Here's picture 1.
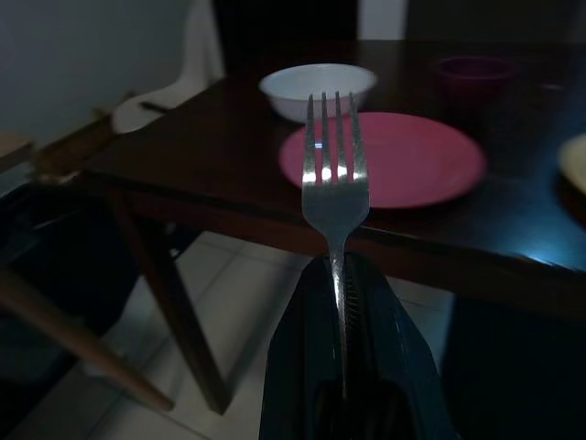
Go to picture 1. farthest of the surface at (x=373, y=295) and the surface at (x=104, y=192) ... The surface at (x=104, y=192)
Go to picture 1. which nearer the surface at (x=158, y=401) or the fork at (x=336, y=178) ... The fork at (x=336, y=178)
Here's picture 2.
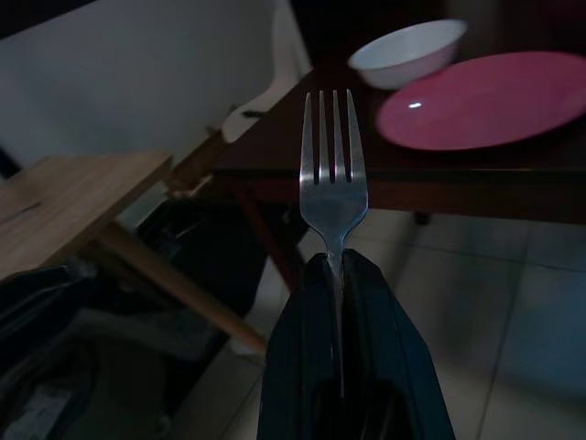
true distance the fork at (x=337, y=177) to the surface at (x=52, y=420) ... 82.8cm
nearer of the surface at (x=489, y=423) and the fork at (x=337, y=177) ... The fork at (x=337, y=177)
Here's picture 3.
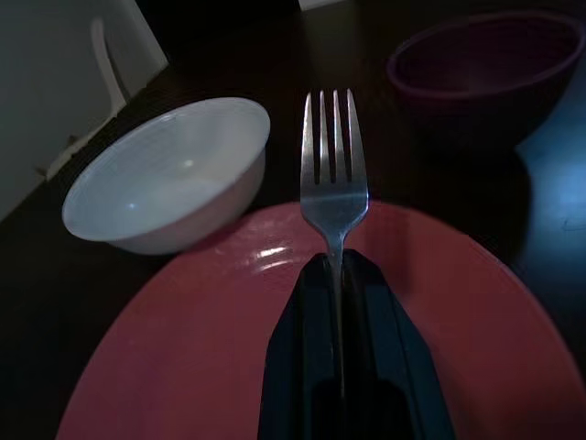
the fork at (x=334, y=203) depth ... 11.9cm
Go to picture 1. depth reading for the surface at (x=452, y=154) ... 38.1cm
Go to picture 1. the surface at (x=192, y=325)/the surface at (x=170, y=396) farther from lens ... The surface at (x=170, y=396)
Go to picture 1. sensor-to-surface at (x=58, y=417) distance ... 85.1cm
